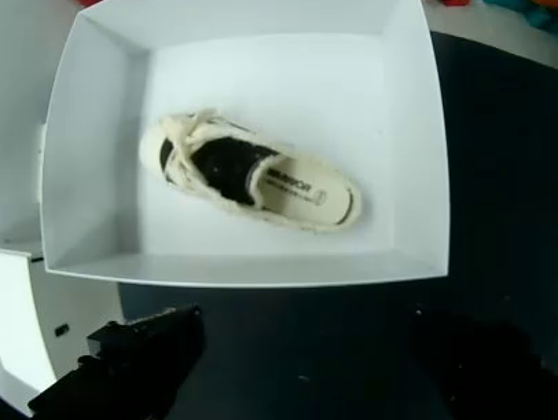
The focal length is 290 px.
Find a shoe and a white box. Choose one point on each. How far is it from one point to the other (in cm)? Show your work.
Shoe: at (213, 160), depth ≈ 28.2 cm
White box: at (308, 51), depth ≈ 33.9 cm
Gap in the image plane ≈ 18.3 cm
Depth gap = 33.9 − 28.2 = 5.7 cm
Total distance = √(gap in the image plane² + depth gap²) = √(18.3² + 5.7²) = 19.2 cm
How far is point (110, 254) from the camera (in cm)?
32.0
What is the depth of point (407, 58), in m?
0.257
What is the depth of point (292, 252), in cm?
34.3
